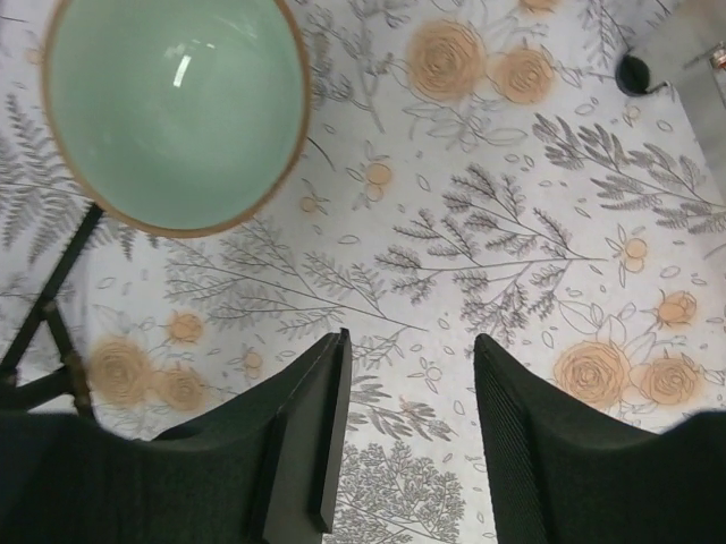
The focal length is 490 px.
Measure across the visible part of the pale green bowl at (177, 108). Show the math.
Actual size ~ 11.6 cm
Edge pixels: (45, 119), (307, 119)
Size in pixels = 307 - 45 = 262 px
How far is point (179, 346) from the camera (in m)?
0.290
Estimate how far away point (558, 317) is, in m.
0.260
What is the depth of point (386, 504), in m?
0.291
